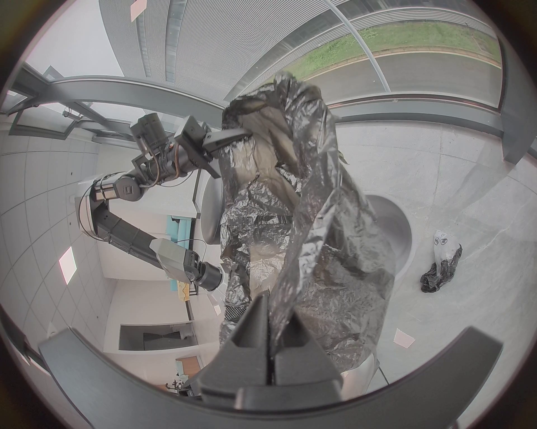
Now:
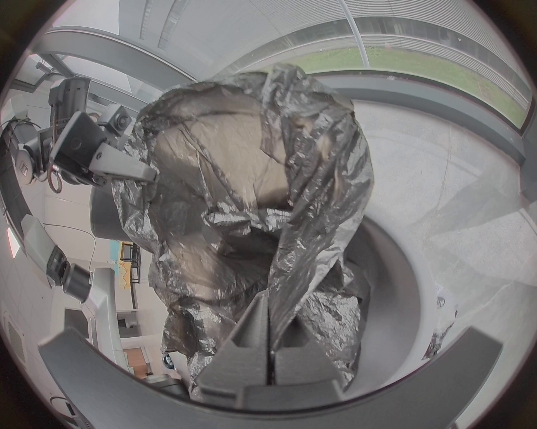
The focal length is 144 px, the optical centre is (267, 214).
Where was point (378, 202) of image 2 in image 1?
[400, 189]
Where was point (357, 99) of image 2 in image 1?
[375, 119]
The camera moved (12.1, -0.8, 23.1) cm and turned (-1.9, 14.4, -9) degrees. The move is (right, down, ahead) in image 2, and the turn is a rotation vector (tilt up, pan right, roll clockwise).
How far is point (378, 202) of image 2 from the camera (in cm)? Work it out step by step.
In image 1: (400, 189)
Lens distortion: too large to triangulate
Depth by eye ≈ 28.8 cm
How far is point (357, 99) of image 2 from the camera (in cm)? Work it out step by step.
In image 1: (375, 119)
Lens distortion: too large to triangulate
Depth by eye ≈ 32.0 cm
